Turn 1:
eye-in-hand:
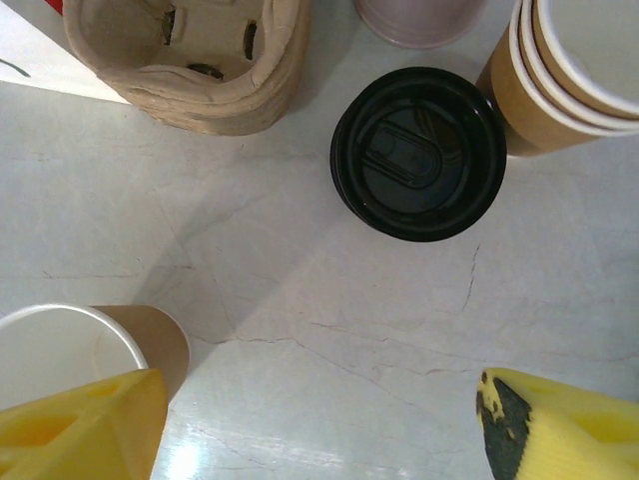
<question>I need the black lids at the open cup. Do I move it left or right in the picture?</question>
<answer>Left.</answer>
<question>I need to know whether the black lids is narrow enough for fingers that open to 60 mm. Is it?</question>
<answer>No.</answer>
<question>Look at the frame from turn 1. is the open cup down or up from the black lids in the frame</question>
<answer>Down.</answer>
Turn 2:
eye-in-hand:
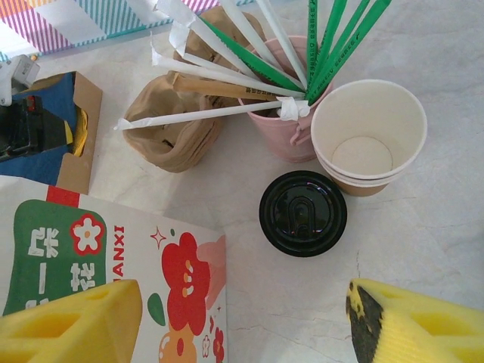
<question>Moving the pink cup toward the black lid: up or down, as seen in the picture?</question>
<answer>Down.</answer>
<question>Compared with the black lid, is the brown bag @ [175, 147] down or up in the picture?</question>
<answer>Up.</answer>
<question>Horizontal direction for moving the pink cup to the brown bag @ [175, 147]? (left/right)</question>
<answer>Left.</answer>
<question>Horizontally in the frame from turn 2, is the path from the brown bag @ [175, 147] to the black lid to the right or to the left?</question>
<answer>Right.</answer>
